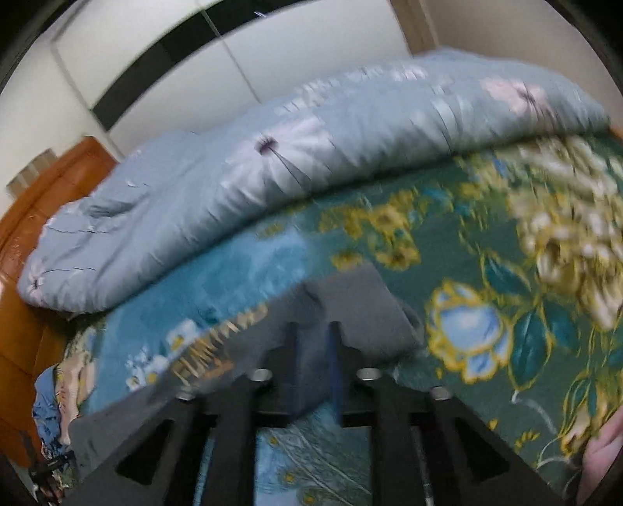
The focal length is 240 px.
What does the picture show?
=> A black gripper is held over a grey piece of fabric on a bed with floral bedding.
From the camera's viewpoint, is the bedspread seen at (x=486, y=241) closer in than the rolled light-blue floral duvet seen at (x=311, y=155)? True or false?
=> true
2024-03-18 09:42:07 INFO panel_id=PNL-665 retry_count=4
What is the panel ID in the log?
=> PNL-665
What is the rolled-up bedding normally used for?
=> Keeping warm in bed
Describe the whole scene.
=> A bed is covered with a teal floral spread, with a light-blue floral duvet bunched up along its far side. A dark grey piece of fabric with yellowish lettering lies on the bed, behind a black two-fingered gripper. A brown padded headboard is on the left, and white panels with a dark band stand behind the bed.
